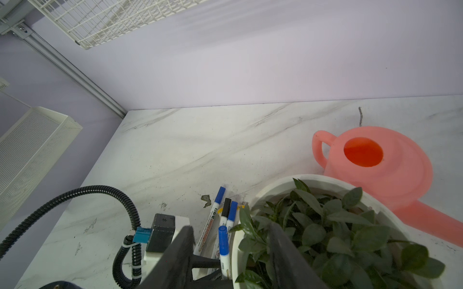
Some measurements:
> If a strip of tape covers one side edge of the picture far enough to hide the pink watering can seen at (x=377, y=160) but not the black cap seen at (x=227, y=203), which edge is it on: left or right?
Right
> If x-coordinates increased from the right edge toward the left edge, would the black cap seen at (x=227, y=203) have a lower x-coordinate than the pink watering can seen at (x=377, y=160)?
No
